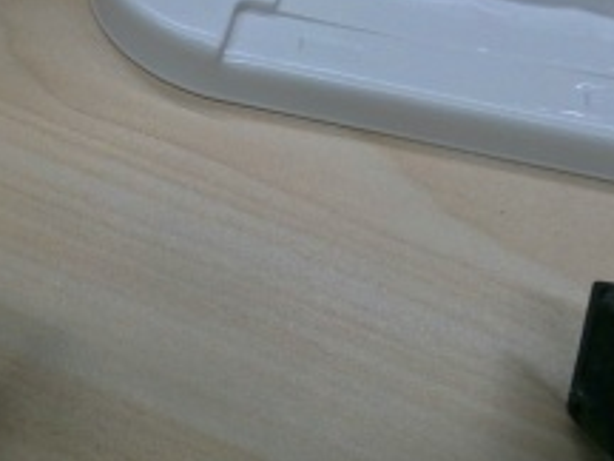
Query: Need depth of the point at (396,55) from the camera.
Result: approx. 124 millimetres
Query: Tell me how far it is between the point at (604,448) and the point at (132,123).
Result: approx. 96 millimetres
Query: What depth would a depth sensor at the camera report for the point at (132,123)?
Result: approx. 120 millimetres
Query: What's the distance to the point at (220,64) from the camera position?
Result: approx. 119 millimetres
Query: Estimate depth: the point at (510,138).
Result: approx. 124 millimetres
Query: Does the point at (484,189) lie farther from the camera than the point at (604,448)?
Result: yes
